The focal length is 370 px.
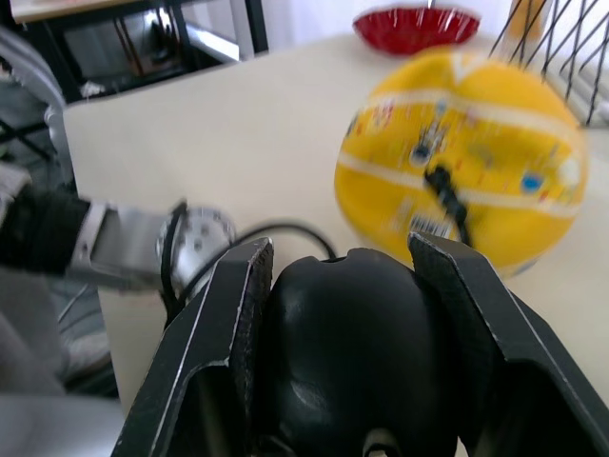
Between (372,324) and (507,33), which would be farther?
(507,33)

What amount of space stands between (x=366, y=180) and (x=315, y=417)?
0.208 m

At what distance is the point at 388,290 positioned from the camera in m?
0.073

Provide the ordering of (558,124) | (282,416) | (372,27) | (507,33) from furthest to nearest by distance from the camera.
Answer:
(372,27) > (507,33) > (558,124) > (282,416)

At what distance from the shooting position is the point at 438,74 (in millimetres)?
227

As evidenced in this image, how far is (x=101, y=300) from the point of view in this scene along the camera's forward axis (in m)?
0.346

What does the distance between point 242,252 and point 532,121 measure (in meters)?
0.207

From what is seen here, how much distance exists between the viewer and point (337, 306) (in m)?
0.070

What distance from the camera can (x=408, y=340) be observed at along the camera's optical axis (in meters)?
0.066

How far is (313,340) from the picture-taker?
6.6cm

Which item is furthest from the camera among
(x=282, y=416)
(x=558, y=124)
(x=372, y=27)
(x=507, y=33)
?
(x=372, y=27)

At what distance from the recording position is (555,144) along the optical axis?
0.698 ft

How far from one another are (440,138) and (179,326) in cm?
21.0

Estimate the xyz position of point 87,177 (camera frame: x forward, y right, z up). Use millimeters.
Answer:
(501, -294, 64)

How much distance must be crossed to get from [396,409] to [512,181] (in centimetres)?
20.3

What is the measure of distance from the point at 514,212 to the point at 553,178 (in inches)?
1.13

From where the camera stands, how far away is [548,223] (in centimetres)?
22.4

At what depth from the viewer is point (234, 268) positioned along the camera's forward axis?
7.3 cm

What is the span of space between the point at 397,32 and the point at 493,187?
2.087 ft

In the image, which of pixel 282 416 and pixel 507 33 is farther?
pixel 507 33

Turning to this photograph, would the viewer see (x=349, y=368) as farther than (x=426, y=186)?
No

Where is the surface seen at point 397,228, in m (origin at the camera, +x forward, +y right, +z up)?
(0.249, 0.062, -0.003)

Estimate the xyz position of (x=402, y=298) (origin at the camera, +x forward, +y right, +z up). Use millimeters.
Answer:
(72, 19, -14)
